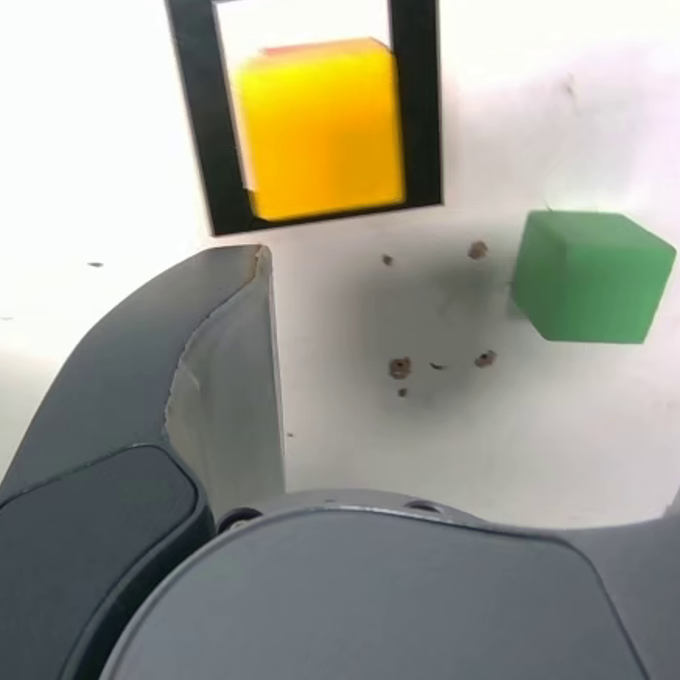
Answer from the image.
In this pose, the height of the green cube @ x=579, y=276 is forty-four millimetres.
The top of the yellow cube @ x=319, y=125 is eighty-two millimetres above the table.
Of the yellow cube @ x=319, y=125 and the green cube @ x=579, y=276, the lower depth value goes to the yellow cube.
